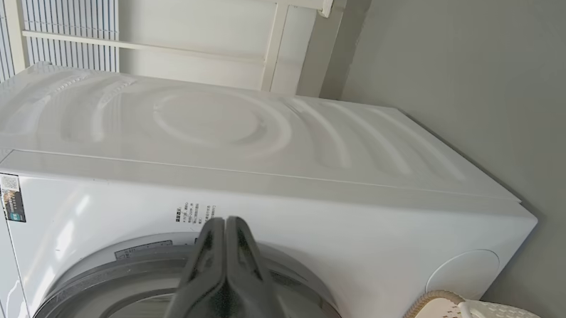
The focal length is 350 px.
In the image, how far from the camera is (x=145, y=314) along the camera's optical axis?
518mm

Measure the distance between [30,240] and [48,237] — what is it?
33 mm

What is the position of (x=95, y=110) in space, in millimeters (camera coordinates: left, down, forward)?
(349, -94, 616)

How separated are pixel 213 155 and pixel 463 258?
42.0cm

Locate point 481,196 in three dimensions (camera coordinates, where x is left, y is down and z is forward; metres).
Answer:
(-0.295, 0.059, 0.585)

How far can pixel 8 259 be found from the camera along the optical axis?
459 mm

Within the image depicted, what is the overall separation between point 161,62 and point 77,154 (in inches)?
41.69

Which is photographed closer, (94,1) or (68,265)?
(68,265)

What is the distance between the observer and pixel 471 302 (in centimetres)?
51.0

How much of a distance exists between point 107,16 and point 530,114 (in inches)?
53.06

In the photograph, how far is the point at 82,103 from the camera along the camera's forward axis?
2.092 ft

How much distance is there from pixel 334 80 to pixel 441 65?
20.26 inches

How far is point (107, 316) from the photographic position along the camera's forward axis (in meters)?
0.483

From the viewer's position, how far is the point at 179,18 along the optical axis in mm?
1372

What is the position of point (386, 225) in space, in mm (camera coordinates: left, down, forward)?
(-144, 95, 523)

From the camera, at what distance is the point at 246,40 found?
1450mm

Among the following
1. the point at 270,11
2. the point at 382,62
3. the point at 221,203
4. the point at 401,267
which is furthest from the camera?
the point at 270,11

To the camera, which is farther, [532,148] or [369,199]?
[532,148]

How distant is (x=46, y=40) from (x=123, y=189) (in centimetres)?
123.4

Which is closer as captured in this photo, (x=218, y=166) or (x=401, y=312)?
(x=218, y=166)

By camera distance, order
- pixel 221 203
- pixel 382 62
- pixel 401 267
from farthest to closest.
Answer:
pixel 382 62
pixel 401 267
pixel 221 203

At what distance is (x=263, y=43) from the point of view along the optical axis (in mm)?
1466

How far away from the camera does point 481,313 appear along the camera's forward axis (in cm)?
49.0
